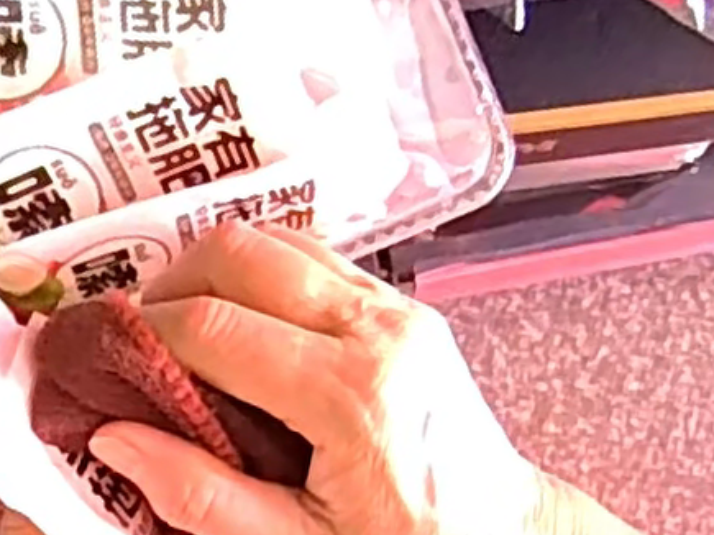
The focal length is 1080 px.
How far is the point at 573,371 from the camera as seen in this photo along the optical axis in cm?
100.2

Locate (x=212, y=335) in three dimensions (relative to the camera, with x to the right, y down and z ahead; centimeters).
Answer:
(-3.4, 1.7, 25.8)

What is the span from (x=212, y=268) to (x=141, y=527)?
7.1cm

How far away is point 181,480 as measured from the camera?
0.263m

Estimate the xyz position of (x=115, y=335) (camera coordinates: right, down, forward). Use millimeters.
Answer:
(-56, 17, 257)

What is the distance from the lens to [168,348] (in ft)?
0.845

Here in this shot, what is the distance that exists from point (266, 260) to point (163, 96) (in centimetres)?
9.6

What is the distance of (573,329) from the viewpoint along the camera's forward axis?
39.75 inches

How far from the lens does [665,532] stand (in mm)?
981

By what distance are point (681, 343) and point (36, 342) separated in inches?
33.19

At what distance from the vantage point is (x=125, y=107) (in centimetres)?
34.7

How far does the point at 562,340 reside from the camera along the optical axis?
1008 mm

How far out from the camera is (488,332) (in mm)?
1006

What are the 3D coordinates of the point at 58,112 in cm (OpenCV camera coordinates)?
(-9.0, -4.5, 34.2)

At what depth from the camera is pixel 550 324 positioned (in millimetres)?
1010

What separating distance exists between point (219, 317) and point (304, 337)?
0.021 metres
